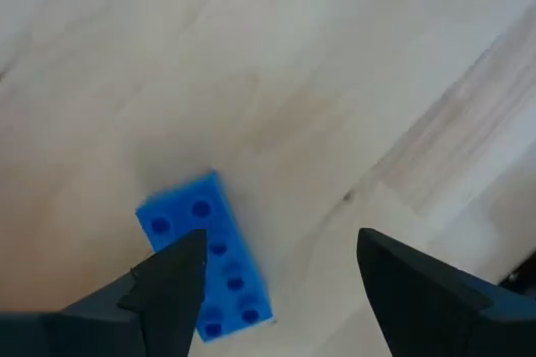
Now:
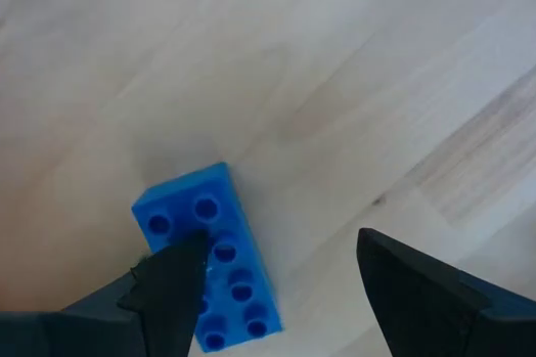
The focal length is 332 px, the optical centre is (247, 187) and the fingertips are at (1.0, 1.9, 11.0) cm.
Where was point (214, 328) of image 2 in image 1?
[212, 318]
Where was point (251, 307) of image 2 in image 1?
[244, 297]
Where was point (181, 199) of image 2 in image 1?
[179, 202]
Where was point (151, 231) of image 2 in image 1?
[154, 232]
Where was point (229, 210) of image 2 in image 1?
[221, 209]
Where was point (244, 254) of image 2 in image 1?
[235, 248]
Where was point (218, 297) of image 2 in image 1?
[214, 288]
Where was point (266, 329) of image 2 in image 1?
[258, 317]
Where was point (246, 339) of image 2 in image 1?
[241, 326]
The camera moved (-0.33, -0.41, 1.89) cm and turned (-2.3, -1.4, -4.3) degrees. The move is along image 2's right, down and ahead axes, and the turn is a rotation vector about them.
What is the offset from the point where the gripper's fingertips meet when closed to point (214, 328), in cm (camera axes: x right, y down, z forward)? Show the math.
In image 1: (212, 318)
Lens distortion: small
Without the rotation = (212, 318) rotated by (2.3, 1.4, 4.3) degrees = (212, 300)
Disparity in y = 300 - 328 = -28 px
Pixels from centre = 300 - 187 = 113 px
Depth = (focal length * move down - pixels from centre * move ahead) / disparity = (332 * (-0.41) - 113 * 1.89) / (-28) = (-136.12 - 213.57) / (-28) = -349.69 / (-28) = 12.5 cm
Right of the camera = (x - centre x) * depth / focal length = (214 - 247) * 12.5 / 332 = -1.2 cm
Down from the camera = (y - centre y) * depth / focal length = (328 - 187) * 12.5 / 332 = 5.3 cm
From the fingertips = (right, down, depth) - fingertips = (-1.2, 5.3, 12.5) - (1.0, 1.9, 11.0) = (-2.2, 3.4, 1.5) cm
Would the fingertips close on that exact spot? no
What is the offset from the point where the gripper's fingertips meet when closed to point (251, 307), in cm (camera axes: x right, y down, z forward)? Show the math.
In image 1: (244, 297)
Lens distortion: small
Without the rotation = (244, 297) rotated by (2.3, 1.4, 4.3) degrees = (244, 282)
Disparity in y = 282 - 307 = -25 px
Pixels from centre = 282 - 187 = 95 px
Depth = (focal length * move down - pixels from centre * move ahead) / disparity = (332 * (-0.41) - 95 * 1.89) / (-25) = (-136.12 - 179.55) / (-25) = -315.67 / (-25) = 12.6 cm
Right of the camera = (x - centre x) * depth / focal length = (251 - 247) * 12.6 / 332 = 0.2 cm
Down from the camera = (y - centre y) * depth / focal length = (307 - 187) * 12.6 / 332 = 4.6 cm
From the fingertips = (right, down, depth) - fingertips = (0.2, 4.6, 12.6) - (1.0, 1.9, 11.0) = (-0.8, 2.7, 1.6) cm
Would the fingertips close on that exact spot? no
